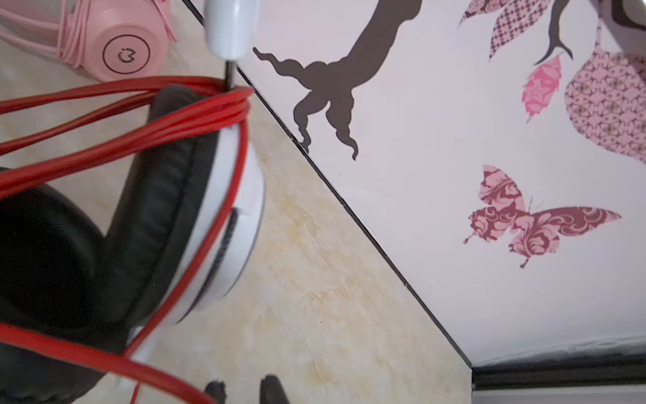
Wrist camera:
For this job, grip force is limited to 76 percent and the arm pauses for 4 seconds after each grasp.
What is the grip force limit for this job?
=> 76 percent
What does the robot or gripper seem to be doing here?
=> Possibly handling headphones
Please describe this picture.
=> White and black headphones wrapped in a red cable and a pink item with a cord lie on a beige marbled surface, next to a pale panel decorated with a butterfly and plant shapes.
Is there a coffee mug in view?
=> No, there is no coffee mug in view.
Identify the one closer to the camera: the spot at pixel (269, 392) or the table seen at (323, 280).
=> spot at pixel (269, 392)
